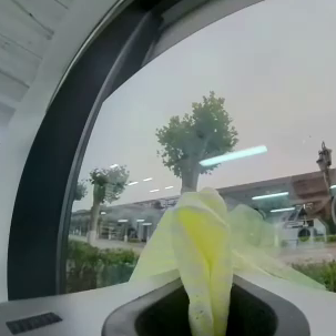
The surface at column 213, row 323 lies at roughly 3.0 inches from the camera.
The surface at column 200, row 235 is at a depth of 3.3 inches.
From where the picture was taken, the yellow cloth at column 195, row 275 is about 3.2 inches away.
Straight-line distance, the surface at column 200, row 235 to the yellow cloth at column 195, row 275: 0.9 inches.
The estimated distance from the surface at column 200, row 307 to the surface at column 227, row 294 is 0.8 inches.
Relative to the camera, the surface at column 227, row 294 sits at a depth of 3.0 inches.
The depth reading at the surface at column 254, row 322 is 2.7 inches.
